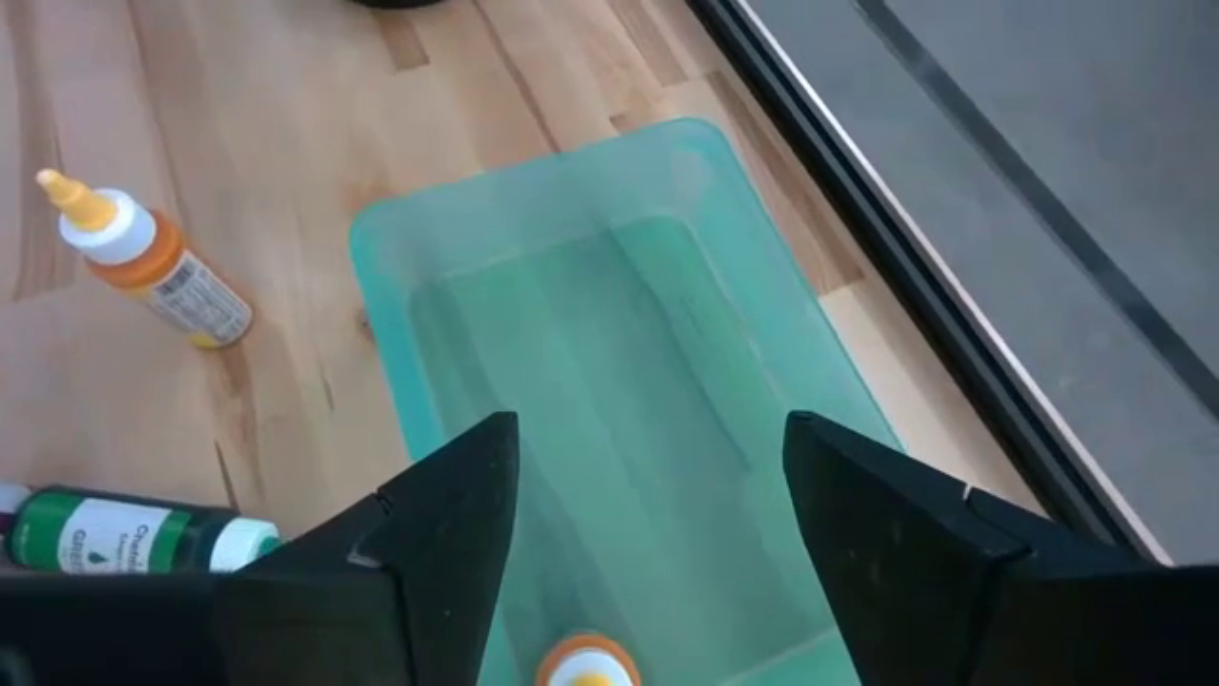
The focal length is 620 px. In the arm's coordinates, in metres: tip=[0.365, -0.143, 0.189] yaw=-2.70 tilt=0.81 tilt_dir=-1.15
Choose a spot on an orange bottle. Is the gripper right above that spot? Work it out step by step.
Orange bottle: pixel (141, 262)
Going straight down, the gripper lands at: (624, 566)
Gap right in the image: about -0.196 m
Gap up in the image: about 0.106 m
Image right, in the arm's axes = (cos(yaw), sin(yaw)) = (cos(-2.70), sin(-2.70)) = (-0.904, -0.427)
Image up, in the arm's axes = (-sin(yaw), cos(yaw)) = (0.427, -0.904)
Move = gap right * image right + gap up * image up = -0.196 * (-0.904, -0.427) + 0.106 * (0.427, -0.904) = (0.222, -0.012) m
Goal = tip + move = (0.365, -0.143) + (0.222, -0.012) = (0.587, -0.155) m
Distance to move = sqrt(0.222^2 + (-0.012)^2) = 0.222 m
Lined up (within 0.02 m)? 0.222 >= 0.02, so no
